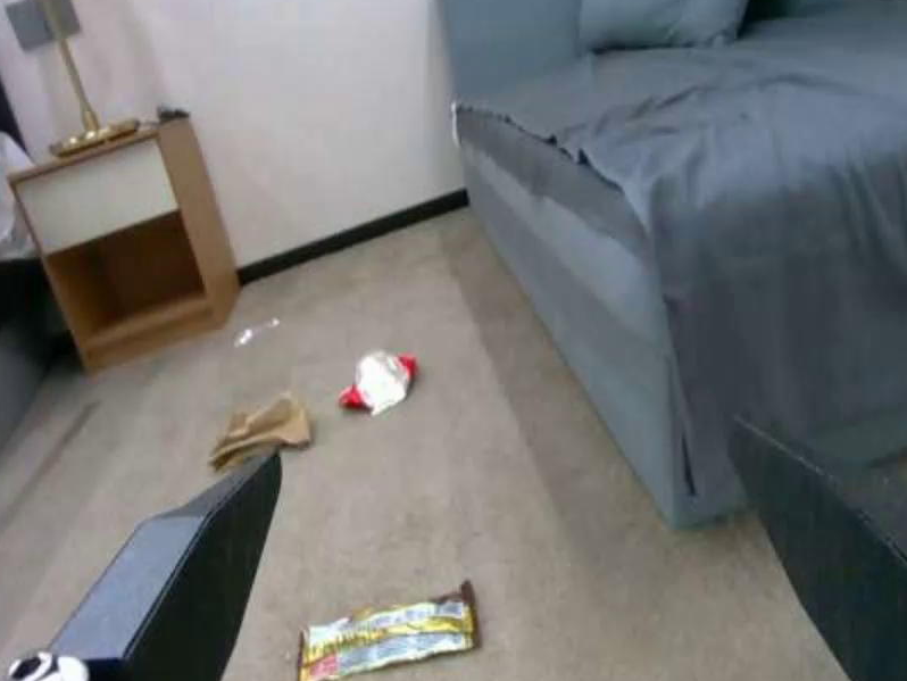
<question>Distance from the red-and-white wrapper at pixel (380, 381) to the flat snack wrapper at pixel (387, 640)?</question>
<answer>About 19.2 inches</answer>
<question>When you look at this picture and think about how far things are from the camera, which would you say is nearer, the flat snack wrapper at pixel (387, 640) or the red-and-white wrapper at pixel (380, 381)?</question>
<answer>The flat snack wrapper</answer>
<question>how long is the flat snack wrapper at pixel (387, 640) actually, not in the image</question>
<answer>About 8.1 inches</answer>
